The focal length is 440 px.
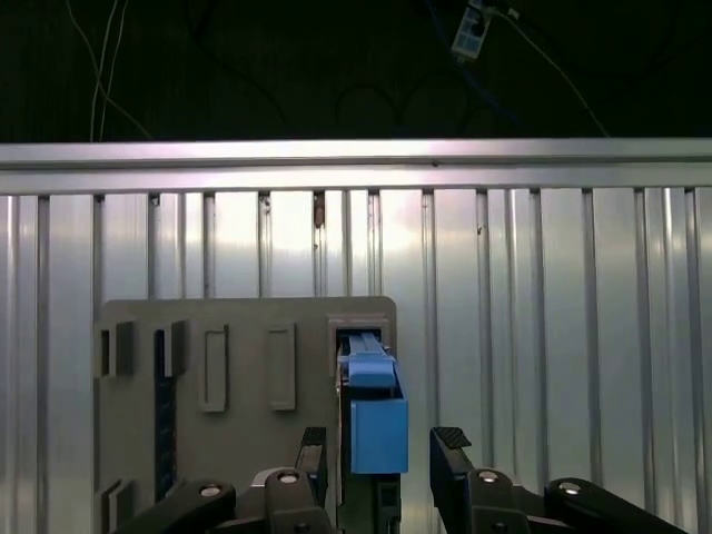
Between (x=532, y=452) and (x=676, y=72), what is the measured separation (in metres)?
1.33

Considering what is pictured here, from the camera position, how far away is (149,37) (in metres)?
1.17

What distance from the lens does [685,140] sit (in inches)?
12.92

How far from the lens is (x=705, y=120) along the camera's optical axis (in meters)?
1.19

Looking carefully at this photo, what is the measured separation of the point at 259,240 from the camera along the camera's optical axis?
32.2 centimetres

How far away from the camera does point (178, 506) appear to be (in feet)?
0.35

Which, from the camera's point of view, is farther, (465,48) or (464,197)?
(465,48)

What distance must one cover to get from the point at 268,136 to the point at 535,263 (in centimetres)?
97.7

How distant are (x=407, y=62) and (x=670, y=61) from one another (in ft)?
2.36

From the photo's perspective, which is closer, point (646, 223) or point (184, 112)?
point (646, 223)

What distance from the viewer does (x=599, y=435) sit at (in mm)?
323

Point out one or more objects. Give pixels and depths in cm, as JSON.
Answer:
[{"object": "disk", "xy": [377, 423], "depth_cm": 15.9}]

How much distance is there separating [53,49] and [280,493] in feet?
4.82

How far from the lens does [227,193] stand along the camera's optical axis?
12.64 inches

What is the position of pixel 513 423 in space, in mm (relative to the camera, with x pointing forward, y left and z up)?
(321, -117, -111)

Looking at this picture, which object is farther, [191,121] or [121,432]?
[191,121]

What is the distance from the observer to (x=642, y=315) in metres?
0.33

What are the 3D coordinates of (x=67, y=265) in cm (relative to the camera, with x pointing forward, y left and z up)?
(31.6, 20.6, 0.5)
